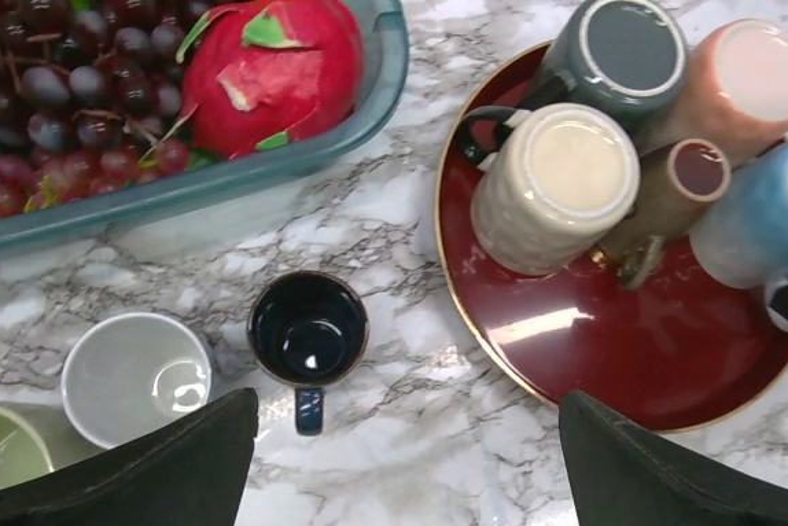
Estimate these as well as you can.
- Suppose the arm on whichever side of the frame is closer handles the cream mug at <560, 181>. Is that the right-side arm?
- yes
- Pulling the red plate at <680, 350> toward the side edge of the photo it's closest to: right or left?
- right
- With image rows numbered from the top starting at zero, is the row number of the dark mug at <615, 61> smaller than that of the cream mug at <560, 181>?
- yes
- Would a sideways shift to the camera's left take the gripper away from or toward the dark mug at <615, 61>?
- away from
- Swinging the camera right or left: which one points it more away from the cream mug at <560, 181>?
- left
